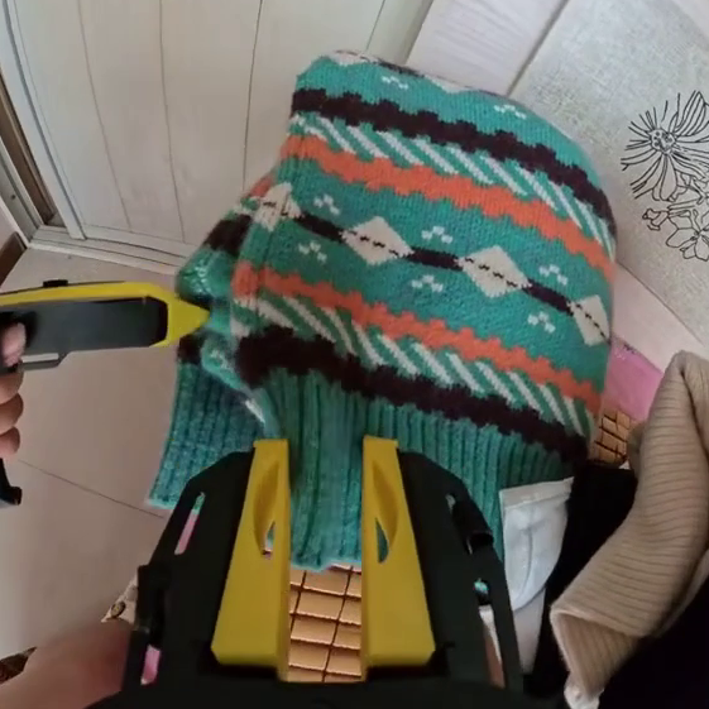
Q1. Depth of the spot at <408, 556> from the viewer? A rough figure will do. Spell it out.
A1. Seven centimetres

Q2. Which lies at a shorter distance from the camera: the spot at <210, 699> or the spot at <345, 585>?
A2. The spot at <210, 699>

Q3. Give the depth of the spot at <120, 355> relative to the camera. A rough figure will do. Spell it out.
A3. Eighty-five centimetres

